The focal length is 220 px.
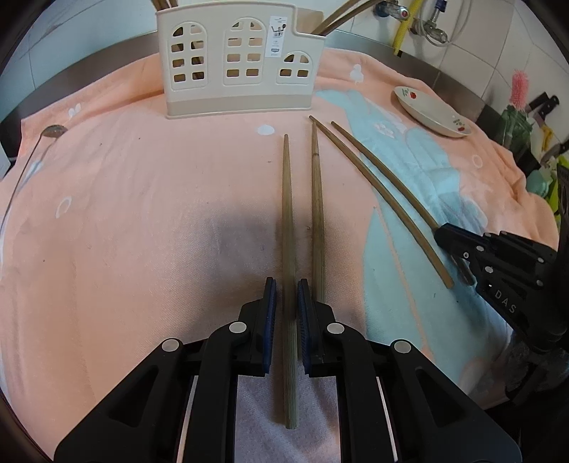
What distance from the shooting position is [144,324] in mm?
100

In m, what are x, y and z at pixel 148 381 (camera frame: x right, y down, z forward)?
(-0.044, 0.048, 0.046)

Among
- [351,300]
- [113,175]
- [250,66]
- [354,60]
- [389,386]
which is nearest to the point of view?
[389,386]

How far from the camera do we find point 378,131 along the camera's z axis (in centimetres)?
25.9

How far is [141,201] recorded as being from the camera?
14.5 centimetres

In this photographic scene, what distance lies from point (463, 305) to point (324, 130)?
22.7 centimetres

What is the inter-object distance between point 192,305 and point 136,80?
1.139 ft

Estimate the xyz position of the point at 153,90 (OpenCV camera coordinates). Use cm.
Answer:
(-21.0, -22.1, 24.6)

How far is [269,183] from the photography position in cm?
17.2

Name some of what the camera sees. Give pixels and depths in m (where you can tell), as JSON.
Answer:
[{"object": "metal spoon", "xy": [54, 130]}, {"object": "pink towel", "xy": [142, 214], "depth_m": 0.139}, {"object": "cream utensil holder", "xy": [235, 61], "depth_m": 0.178}]

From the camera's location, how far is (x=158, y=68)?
22.4 centimetres

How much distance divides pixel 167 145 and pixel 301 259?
6.81 inches

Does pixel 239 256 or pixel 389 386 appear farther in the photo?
pixel 239 256

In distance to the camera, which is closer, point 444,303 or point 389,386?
point 389,386

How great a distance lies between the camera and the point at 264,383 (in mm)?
95

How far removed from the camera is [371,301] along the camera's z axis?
129 mm

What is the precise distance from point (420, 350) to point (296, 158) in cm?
18.8

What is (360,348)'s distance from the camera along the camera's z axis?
6.4cm
